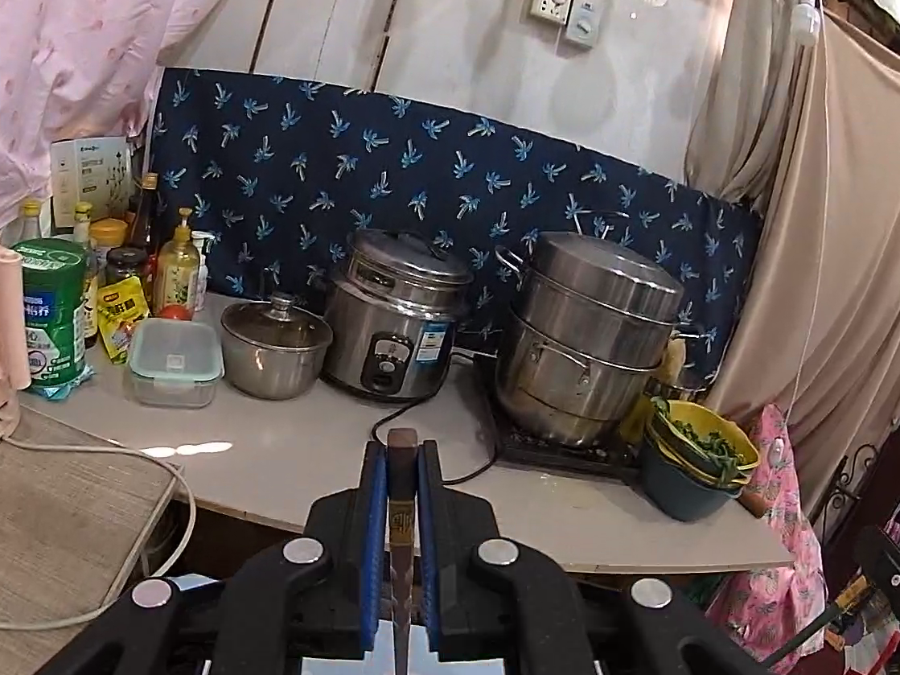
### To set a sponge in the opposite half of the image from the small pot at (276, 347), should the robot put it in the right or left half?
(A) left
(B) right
B

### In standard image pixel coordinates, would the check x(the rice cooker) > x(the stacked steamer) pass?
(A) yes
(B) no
B

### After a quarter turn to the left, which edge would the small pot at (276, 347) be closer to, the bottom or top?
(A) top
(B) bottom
B

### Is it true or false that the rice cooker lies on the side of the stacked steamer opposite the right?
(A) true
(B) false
A

